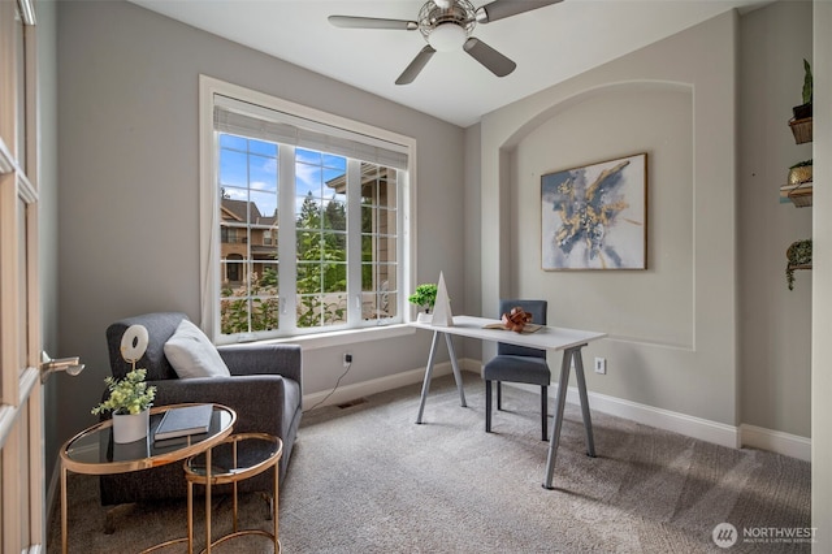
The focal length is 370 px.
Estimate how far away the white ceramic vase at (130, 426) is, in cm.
125.9
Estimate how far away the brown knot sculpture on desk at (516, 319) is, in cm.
247.9
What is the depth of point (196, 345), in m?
1.782
